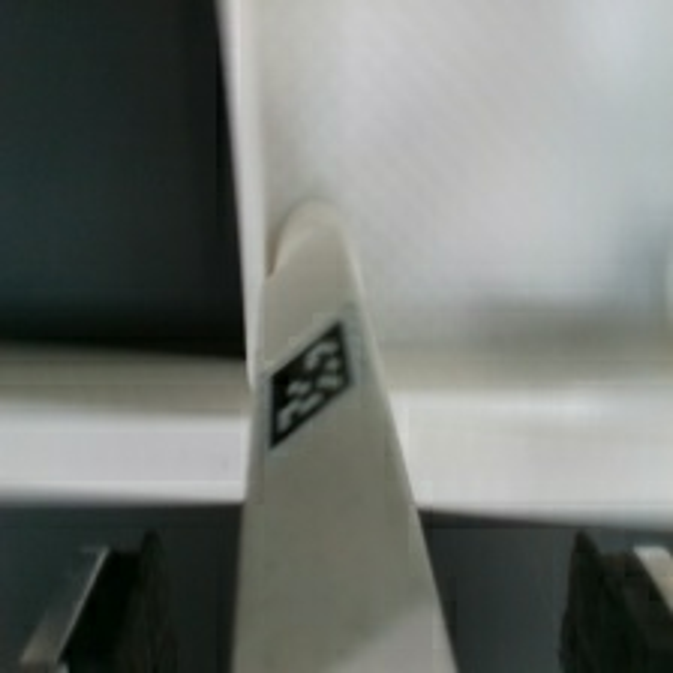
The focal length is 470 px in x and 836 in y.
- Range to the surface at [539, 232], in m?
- Looks like 0.194m.
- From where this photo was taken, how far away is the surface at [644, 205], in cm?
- Close to 19.4cm.
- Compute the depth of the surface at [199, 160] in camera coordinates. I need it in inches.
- It's roughly 7.1in from the lens.
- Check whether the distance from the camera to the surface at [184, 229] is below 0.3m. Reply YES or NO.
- YES
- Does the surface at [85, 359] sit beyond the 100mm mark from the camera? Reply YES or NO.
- YES
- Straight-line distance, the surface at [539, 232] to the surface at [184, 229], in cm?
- It's about 14.2cm.
